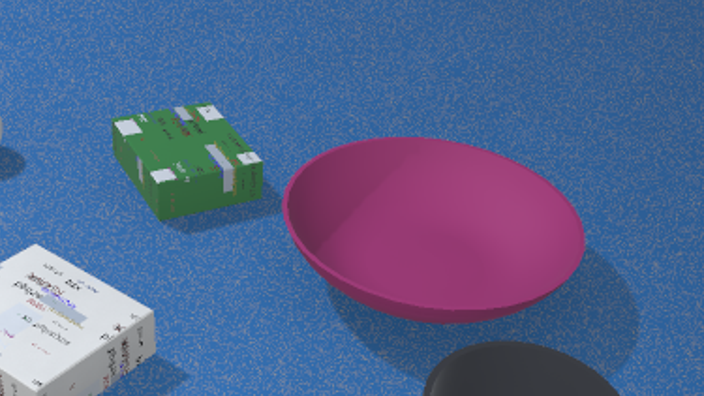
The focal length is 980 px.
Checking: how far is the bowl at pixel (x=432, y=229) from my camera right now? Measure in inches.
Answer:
Approximately 24.6 inches.
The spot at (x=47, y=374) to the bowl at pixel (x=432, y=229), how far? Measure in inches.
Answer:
Approximately 10.5 inches.
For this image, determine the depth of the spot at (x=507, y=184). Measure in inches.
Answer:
Approximately 24.9 inches.
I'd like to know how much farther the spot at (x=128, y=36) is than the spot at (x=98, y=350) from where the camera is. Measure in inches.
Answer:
Approximately 14.1 inches.
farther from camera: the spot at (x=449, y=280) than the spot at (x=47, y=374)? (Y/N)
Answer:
Y.
